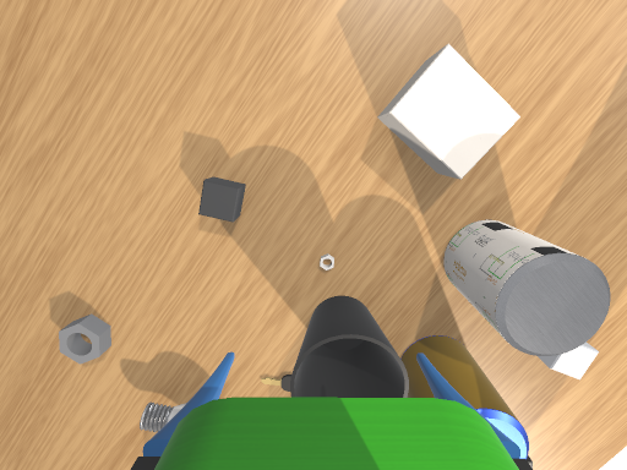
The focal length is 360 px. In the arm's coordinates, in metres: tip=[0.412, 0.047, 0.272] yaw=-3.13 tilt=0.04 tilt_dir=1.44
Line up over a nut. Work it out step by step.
Nut: pixel (328, 266)
Spot straight below the gripper: (321, 239)
Gap right in the image: about 0.007 m
Gap up in the image: about -0.025 m
Image right, in the arm's axes = (cos(yaw), sin(yaw)) = (cos(-3.13), sin(-3.13)) = (-1.000, -0.012)
Image up, in the arm's axes = (-sin(yaw), cos(yaw)) = (0.012, -1.000)
Move = gap right * image right + gap up * image up = 0.007 * (-1.000, -0.012) + (-0.025) * (0.012, -1.000) = (-0.007, 0.025) m
New position = tip + move = (0.412, 0.047) + (-0.007, 0.025) = (0.405, 0.072) m
Distance to move = sqrt((-0.007)^2 + 0.025^2) = 0.026 m
Lined up before moving (within 0.02 m)? 0.026 >= 0.02, so no
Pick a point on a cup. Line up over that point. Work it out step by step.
Cup: pixel (347, 358)
Spot straight below the gripper: (321, 239)
Gap right in the image: about 0.026 m
Gap up in the image: about -0.116 m
Image right, in the arm's axes = (cos(yaw), sin(yaw)) = (cos(-3.13), sin(-3.13)) = (-1.000, -0.012)
Image up, in the arm's axes = (-sin(yaw), cos(yaw)) = (0.012, -1.000)
Move = gap right * image right + gap up * image up = 0.026 * (-1.000, -0.012) + (-0.116) * (0.012, -1.000) = (-0.027, 0.116) m
New position = tip + move = (0.412, 0.047) + (-0.027, 0.116) = (0.385, 0.163) m
Distance to move = sqrt((-0.027)^2 + 0.116^2) = 0.119 m
Lined up before moving (within 0.02 m)? 0.119 >= 0.02, so no
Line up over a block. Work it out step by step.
Block: pixel (222, 198)
Spot straight below the gripper: (321, 239)
Gap right in the image: about -0.084 m
Gap up in the image: about 0.042 m
Image right, in the arm's axes = (cos(yaw), sin(yaw)) = (cos(-3.13), sin(-3.13)) = (-1.000, -0.012)
Image up, in the arm's axes = (-sin(yaw), cos(yaw)) = (0.012, -1.000)
Move = gap right * image right + gap up * image up = -0.084 * (-1.000, -0.012) + 0.042 * (0.012, -1.000) = (0.085, -0.041) m
New position = tip + move = (0.412, 0.047) + (0.085, -0.041) = (0.497, 0.006) m
Distance to move = sqrt(0.085^2 + (-0.041)^2) = 0.094 m
Lined up before moving (within 0.02 m)? 0.094 >= 0.02, so no
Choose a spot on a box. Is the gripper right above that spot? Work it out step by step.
Box: pixel (448, 114)
Spot straight below the gripper: (321, 239)
Gap right in the image: about 0.089 m
Gap up in the image: about 0.108 m
Image right, in the arm's axes = (cos(yaw), sin(yaw)) = (cos(-3.13), sin(-3.13)) = (-1.000, -0.012)
Image up, in the arm's axes = (-sin(yaw), cos(yaw)) = (0.012, -1.000)
Move = gap right * image right + gap up * image up = 0.089 * (-1.000, -0.012) + 0.108 * (0.012, -1.000) = (-0.088, -0.109) m
New position = tip + move = (0.412, 0.047) + (-0.088, -0.109) = (0.324, -0.062) m
Distance to move = sqrt((-0.088)^2 + (-0.109)^2) = 0.140 m
Lined up (within 0.02 m)? 0.140 >= 0.02, so no
